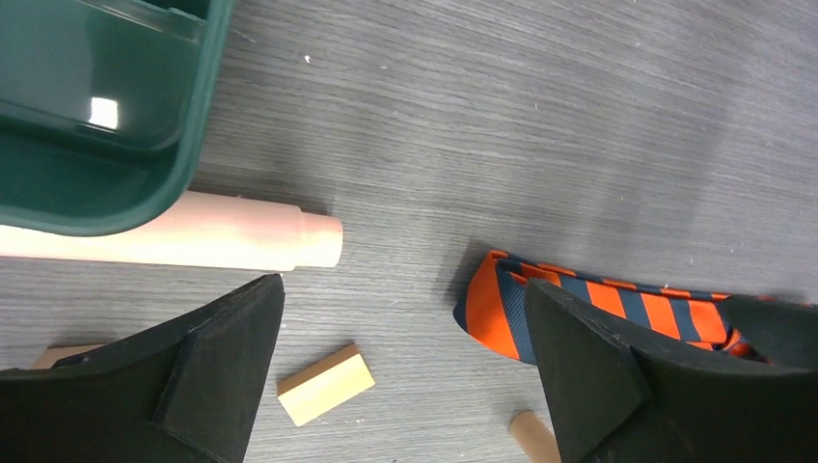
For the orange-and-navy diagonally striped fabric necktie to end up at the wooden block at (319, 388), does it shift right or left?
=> Left.
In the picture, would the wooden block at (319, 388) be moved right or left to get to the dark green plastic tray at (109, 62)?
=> Left.
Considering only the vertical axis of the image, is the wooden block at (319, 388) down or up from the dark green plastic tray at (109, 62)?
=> Down.
